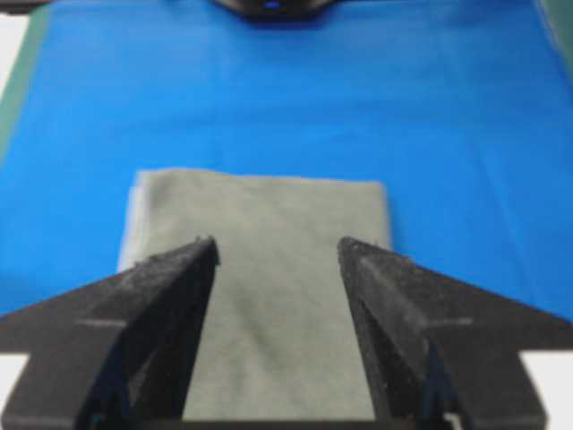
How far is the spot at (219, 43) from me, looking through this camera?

67.2 centimeters

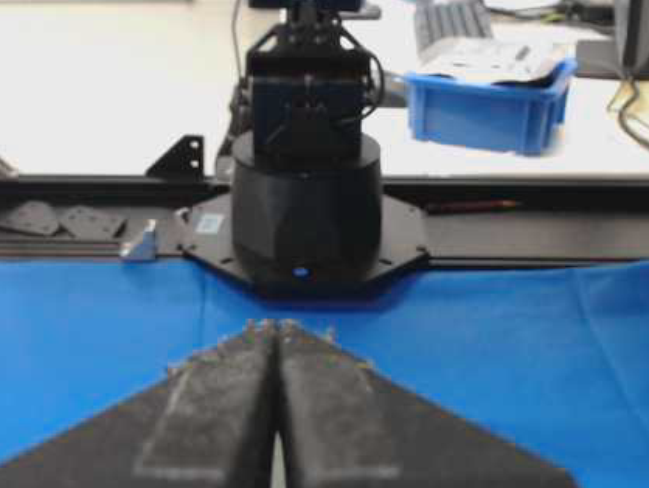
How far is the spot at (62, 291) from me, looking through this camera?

70.5 centimeters

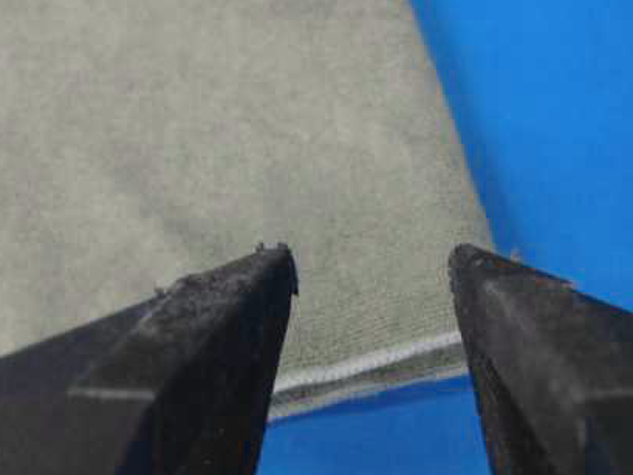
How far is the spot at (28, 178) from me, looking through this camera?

37.8 centimeters

